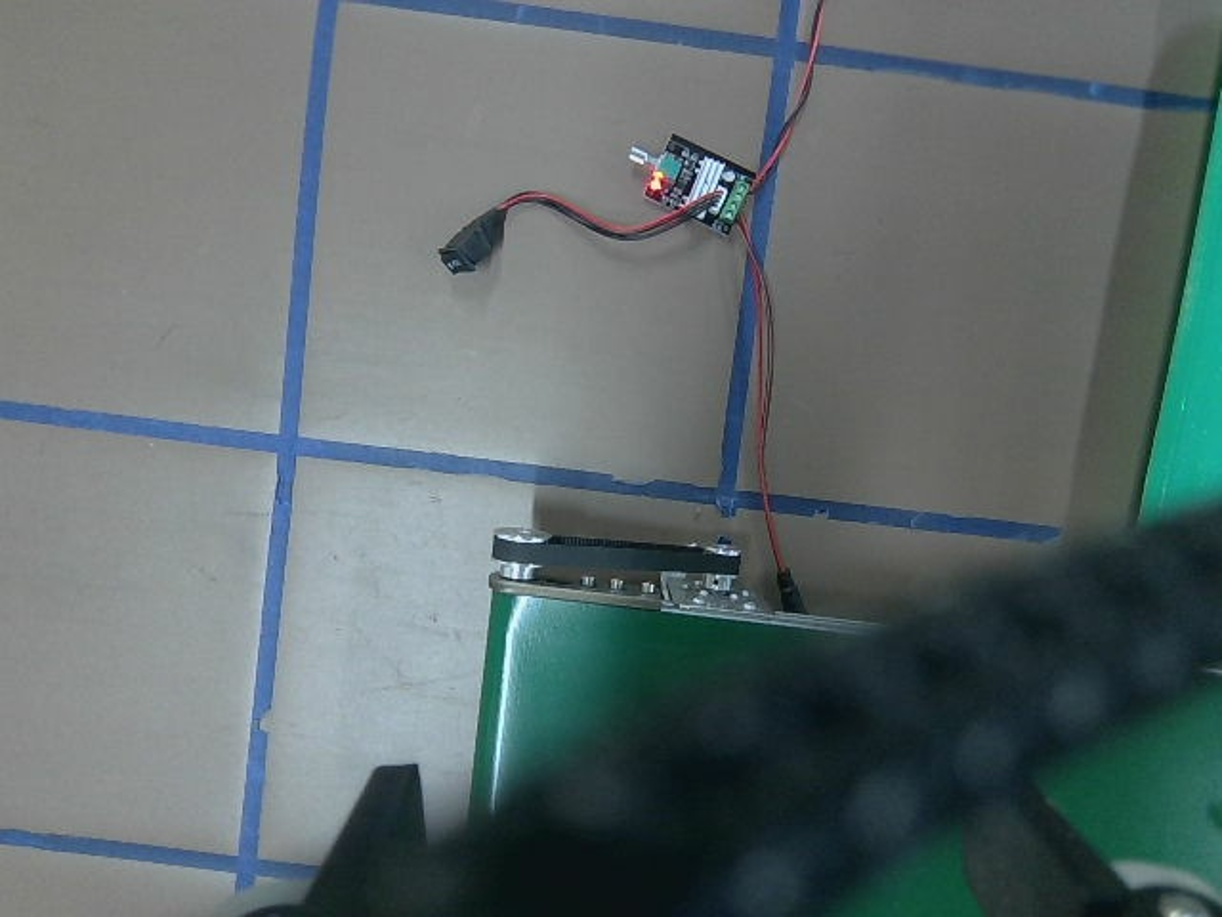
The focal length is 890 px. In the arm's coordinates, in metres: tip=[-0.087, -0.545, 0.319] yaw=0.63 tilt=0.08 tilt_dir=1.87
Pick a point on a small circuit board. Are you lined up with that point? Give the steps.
Small circuit board: at (697, 184)
Going straight down, the gripper lands at: (685, 779)
Error right in the picture ~ 0.040 m
Error up in the picture ~ 0.191 m
Picture right, in the arm's axes = (cos(yaw), sin(yaw)) = (cos(0.63), sin(0.63)) = (0.808, 0.589)
Picture up, in the arm's axes = (-sin(yaw), cos(yaw)) = (-0.589, 0.808)
Move = error right * picture right + error up * picture up = 0.040 * (0.808, 0.589) + 0.191 * (-0.589, 0.808) = (-0.080, 0.178) m
New position = tip + move = (-0.087, -0.545) + (-0.080, 0.178) = (-0.167, -0.367) m
Length of the move = sqrt((-0.080)**2 + 0.178**2) = 0.195 m
Lined up (within 0.02 m)? 0.195 >= 0.02, so no
